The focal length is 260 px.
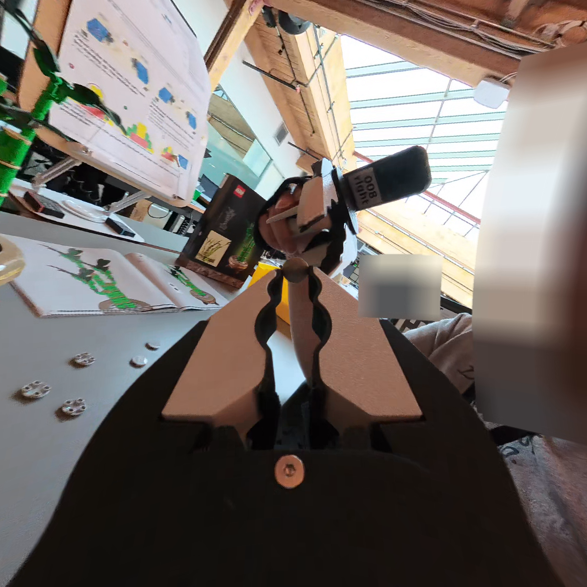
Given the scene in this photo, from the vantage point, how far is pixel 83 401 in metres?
0.217

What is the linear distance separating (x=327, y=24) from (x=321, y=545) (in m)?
3.732

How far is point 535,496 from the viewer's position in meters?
0.248

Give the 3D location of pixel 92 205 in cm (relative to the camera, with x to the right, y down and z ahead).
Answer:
(-48.7, -21.5, 62.8)

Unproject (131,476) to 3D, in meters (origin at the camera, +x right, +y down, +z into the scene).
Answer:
(-0.034, 0.038, 0.054)

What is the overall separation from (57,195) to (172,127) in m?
0.284

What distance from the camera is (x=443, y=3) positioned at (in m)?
2.068

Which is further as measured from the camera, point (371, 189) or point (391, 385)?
point (371, 189)

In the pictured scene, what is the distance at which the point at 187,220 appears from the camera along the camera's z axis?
2.423 meters

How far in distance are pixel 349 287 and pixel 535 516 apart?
3.339 metres

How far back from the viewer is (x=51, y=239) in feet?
1.330

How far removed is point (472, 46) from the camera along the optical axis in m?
2.028

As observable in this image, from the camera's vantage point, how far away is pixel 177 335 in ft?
1.260

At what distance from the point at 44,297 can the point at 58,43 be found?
381 mm

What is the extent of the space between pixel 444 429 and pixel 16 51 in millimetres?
5050

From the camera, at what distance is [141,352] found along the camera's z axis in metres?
0.309

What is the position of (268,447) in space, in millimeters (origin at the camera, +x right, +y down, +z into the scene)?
(-26, 162, 271)

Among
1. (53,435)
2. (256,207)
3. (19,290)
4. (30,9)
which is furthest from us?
(30,9)

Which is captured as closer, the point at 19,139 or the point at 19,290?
the point at 19,139

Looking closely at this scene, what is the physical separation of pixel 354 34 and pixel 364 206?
3280 mm

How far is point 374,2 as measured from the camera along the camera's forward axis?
2231 millimetres

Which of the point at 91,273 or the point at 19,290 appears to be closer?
the point at 19,290

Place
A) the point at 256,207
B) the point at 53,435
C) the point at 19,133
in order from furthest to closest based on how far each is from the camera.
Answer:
the point at 256,207 > the point at 19,133 > the point at 53,435
